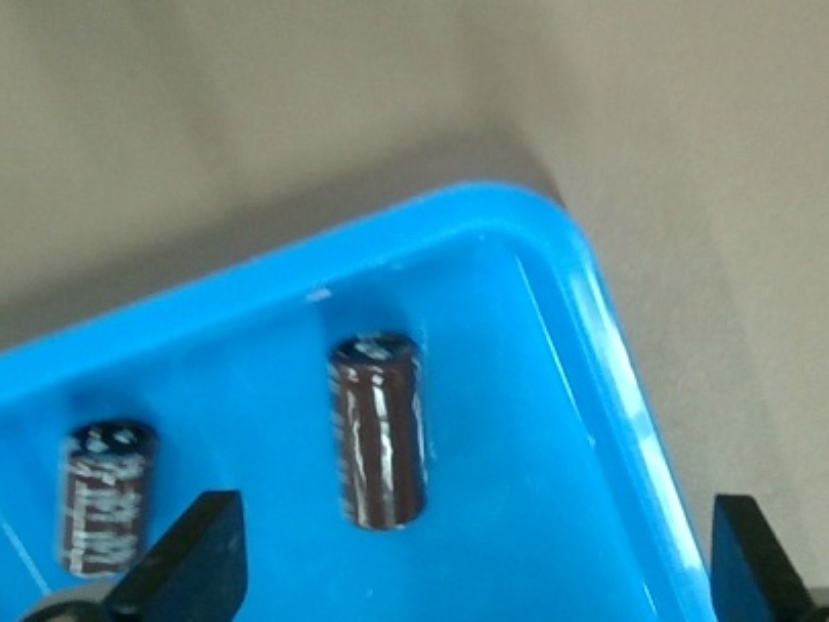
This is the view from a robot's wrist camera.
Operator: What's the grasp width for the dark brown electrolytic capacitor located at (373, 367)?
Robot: 26 mm
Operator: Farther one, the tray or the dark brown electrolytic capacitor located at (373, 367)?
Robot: the tray
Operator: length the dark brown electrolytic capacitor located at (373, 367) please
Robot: 62 mm
